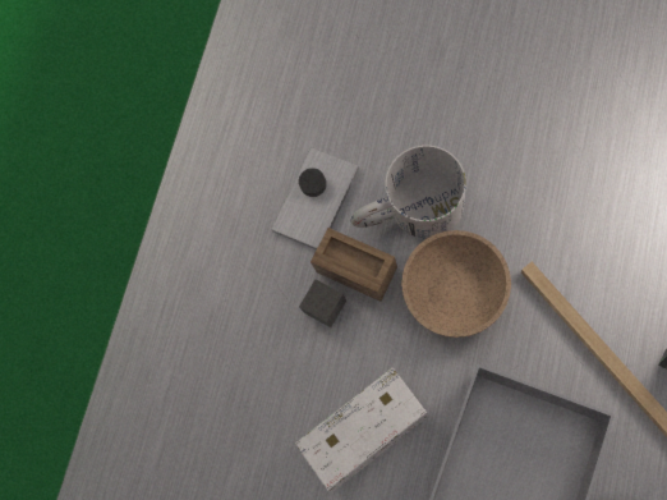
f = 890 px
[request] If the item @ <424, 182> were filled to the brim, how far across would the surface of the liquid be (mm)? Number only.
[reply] 69
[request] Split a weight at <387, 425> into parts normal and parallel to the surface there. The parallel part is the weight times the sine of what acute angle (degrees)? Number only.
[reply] 0
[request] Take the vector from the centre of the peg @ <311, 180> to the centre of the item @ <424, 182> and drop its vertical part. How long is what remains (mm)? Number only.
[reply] 110
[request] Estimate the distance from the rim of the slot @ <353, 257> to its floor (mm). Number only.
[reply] 8
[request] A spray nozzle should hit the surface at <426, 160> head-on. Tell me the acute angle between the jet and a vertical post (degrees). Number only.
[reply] 89
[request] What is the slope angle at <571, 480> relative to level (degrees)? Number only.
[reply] 0
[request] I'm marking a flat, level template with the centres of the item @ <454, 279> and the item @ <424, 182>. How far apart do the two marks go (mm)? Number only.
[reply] 88
